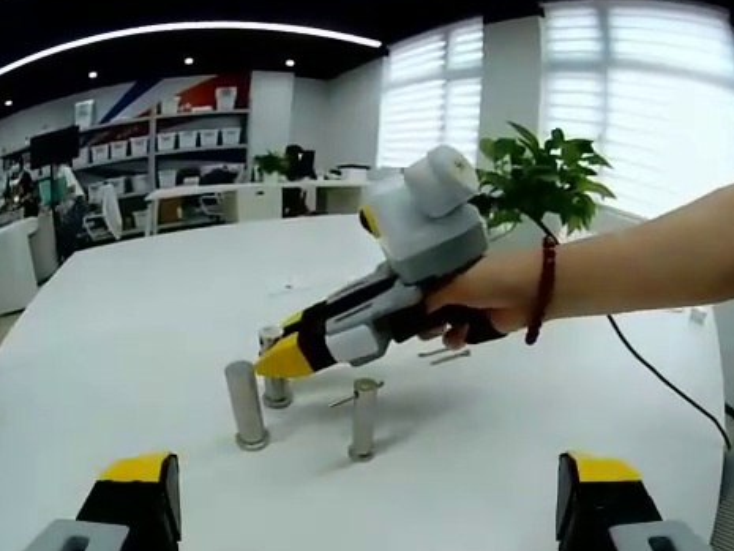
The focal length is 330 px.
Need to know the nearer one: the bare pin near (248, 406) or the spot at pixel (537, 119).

the bare pin near (248, 406)

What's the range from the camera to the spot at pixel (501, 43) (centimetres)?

246.4 centimetres

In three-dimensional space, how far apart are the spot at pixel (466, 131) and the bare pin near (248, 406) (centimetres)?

359.2 centimetres

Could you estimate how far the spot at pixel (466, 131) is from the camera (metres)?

3.199 metres

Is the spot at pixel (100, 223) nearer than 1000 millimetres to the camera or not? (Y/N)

N

